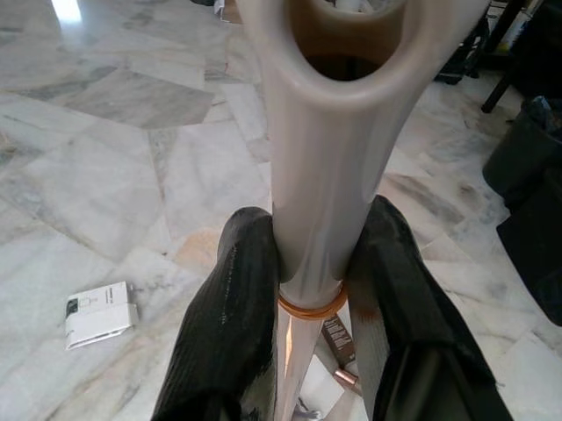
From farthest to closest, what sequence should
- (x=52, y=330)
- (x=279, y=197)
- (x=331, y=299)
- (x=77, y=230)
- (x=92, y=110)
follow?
(x=92, y=110) → (x=77, y=230) → (x=52, y=330) → (x=331, y=299) → (x=279, y=197)

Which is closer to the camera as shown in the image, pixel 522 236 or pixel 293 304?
pixel 293 304

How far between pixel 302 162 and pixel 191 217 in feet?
2.995

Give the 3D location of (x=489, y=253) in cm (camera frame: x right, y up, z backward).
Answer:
(59.6, -12.8, -102.9)

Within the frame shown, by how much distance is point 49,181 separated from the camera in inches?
36.89

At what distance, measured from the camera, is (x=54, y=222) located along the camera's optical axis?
867 millimetres

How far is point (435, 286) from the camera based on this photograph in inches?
2.57

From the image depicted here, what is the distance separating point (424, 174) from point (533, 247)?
1.270 feet

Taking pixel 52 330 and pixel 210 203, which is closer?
pixel 52 330

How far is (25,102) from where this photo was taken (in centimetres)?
110.6

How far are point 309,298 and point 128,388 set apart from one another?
2.368ft

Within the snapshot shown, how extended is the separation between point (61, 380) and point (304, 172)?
0.799 metres

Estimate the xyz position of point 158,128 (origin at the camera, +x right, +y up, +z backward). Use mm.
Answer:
(-399, 259, -1135)

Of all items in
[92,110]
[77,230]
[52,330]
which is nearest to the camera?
[52,330]

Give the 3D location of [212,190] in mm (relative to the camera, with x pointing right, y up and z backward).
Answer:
(-202, 53, -1008)

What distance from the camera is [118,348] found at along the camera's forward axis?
2.339 feet

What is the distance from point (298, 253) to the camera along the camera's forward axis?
0.081 m

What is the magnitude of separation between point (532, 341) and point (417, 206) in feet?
1.481

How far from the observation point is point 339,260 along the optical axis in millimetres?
83

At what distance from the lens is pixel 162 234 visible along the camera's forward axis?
2.936 ft

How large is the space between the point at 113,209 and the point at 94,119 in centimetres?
37.4

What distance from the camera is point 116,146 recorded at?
1.053 meters

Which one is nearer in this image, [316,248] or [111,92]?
[316,248]
